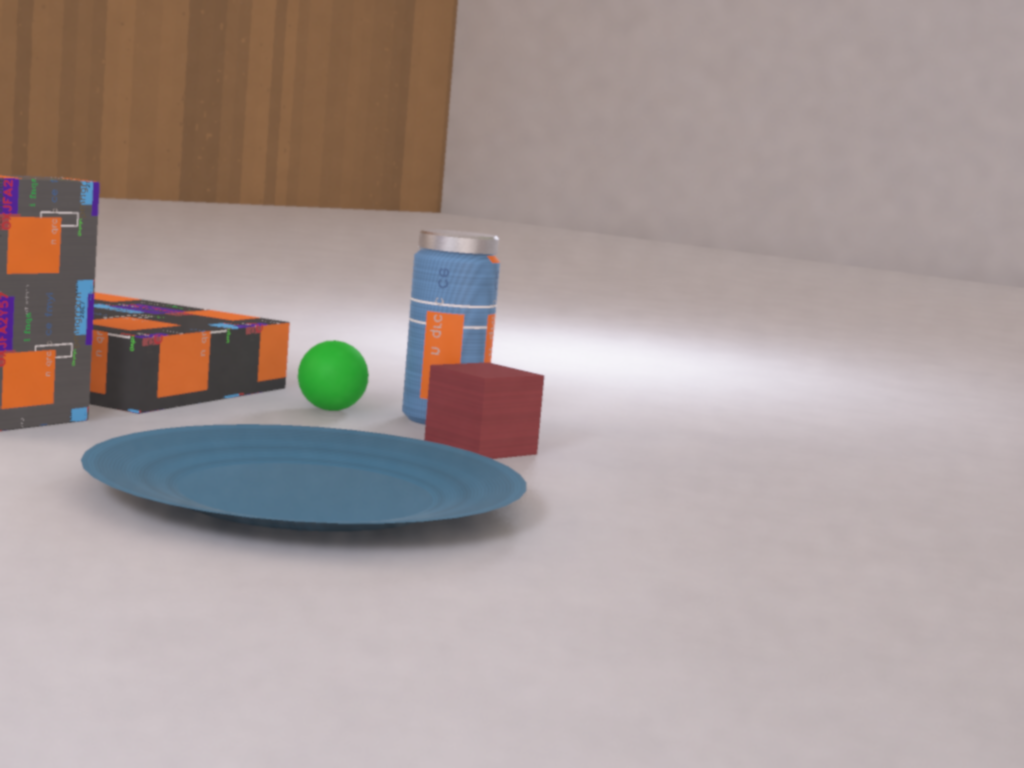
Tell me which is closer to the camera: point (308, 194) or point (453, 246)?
point (453, 246)

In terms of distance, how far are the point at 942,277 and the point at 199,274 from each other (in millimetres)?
2332

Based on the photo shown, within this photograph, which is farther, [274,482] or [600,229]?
[600,229]

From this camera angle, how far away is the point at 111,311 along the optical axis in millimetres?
1248

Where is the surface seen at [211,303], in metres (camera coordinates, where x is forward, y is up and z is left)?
(1.877, 0.100, 0.374)

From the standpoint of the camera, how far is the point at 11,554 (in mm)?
740

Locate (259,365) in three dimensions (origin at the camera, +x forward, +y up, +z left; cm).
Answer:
(125.5, 1.5, 21.0)

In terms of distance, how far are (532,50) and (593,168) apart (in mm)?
460

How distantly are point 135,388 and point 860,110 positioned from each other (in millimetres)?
3273

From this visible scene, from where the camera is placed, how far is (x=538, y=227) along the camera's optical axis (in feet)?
15.472

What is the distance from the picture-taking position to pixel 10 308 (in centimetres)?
101.1

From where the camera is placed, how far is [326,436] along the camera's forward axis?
1.025m

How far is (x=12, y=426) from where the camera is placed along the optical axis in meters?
1.027

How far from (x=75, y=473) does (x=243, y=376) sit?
0.326 m

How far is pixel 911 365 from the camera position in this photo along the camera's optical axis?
6.193 ft

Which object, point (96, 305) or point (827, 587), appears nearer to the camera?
point (827, 587)

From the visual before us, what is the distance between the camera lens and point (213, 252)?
265.2cm
